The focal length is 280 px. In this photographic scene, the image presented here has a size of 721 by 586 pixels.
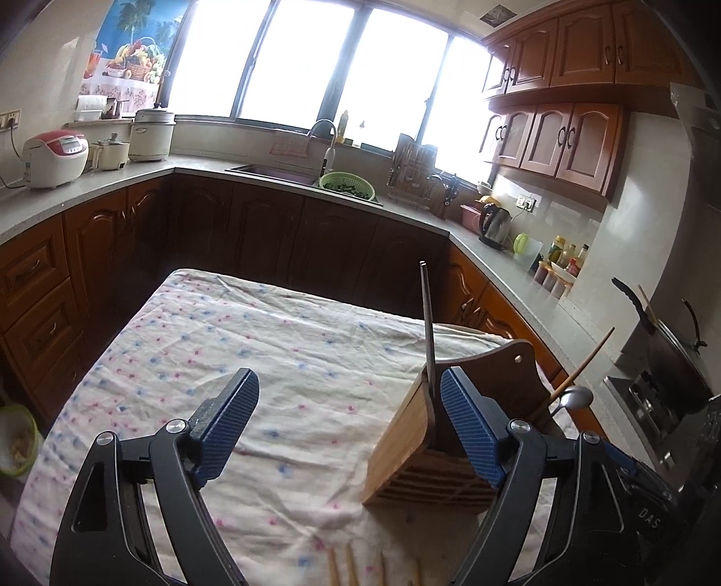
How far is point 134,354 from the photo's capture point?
272 mm

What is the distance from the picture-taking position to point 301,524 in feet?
0.59

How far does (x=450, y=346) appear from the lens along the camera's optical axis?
493 millimetres

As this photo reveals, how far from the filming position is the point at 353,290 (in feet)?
4.78

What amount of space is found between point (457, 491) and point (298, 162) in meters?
1.80

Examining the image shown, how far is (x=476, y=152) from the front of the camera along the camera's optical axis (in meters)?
1.62

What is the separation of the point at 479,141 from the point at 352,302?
143.2cm

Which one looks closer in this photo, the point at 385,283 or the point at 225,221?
the point at 225,221

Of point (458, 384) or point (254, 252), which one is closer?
point (458, 384)

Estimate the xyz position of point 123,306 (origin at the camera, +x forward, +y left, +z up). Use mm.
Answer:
(975, 1028, -48)

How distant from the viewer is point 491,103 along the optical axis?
1.31 metres

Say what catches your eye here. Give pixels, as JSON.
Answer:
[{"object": "pan", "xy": [667, 356]}]

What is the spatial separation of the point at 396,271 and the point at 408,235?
0.656 ft

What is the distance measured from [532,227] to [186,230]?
6.389ft

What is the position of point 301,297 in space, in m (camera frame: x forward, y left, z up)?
(0.490, 0.080, -0.002)

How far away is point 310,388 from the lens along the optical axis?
328 mm

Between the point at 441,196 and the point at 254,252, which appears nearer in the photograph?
the point at 254,252

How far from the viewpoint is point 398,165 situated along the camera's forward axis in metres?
1.50
